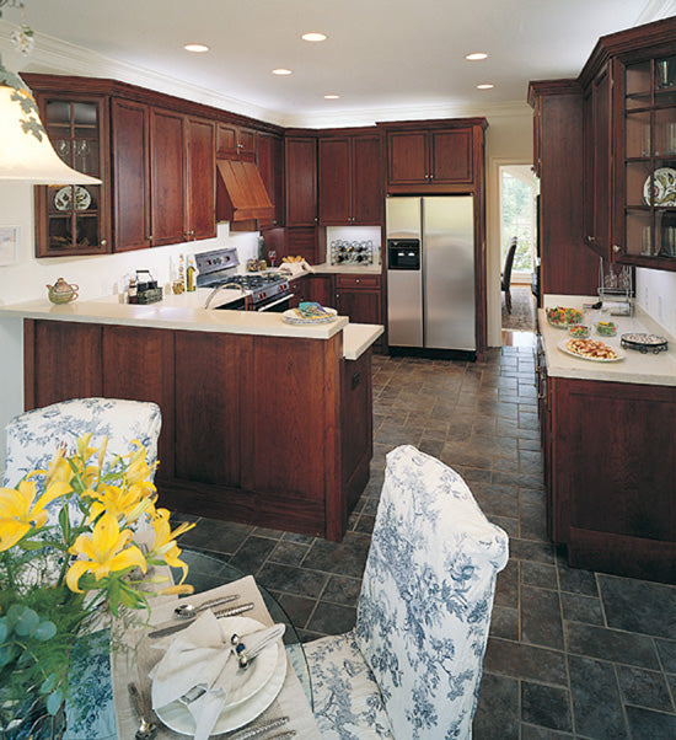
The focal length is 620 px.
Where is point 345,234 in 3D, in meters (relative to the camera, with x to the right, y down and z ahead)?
(0.10, -1.66, 7.57)

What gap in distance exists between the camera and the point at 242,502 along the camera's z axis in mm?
3279

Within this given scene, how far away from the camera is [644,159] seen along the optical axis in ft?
8.89

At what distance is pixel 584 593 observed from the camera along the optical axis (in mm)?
2631

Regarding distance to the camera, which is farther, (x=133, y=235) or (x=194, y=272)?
(x=194, y=272)

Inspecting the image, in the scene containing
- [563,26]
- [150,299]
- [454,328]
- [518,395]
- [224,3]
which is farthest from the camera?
[454,328]

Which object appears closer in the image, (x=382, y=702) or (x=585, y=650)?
(x=382, y=702)

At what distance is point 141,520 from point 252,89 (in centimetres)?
474

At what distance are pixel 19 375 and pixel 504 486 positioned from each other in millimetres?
3068

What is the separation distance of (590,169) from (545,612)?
8.99 ft

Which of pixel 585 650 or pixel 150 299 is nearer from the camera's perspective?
pixel 585 650

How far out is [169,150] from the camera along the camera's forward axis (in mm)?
4727

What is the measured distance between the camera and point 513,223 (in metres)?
12.2

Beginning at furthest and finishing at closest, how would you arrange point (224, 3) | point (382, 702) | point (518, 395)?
point (518, 395) > point (224, 3) > point (382, 702)

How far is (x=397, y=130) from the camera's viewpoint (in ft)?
21.6

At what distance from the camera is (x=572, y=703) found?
2.02 m

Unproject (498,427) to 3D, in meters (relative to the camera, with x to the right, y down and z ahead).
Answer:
(1.22, 0.43, 4.70)

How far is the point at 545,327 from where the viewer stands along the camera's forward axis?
3.74 metres

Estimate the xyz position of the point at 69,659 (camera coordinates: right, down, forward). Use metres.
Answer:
(-0.40, 0.43, 0.91)

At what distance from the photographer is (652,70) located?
2633 mm

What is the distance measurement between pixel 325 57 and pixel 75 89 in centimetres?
174

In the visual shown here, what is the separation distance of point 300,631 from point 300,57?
3.89 meters

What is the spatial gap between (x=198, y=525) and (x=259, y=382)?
2.78 feet
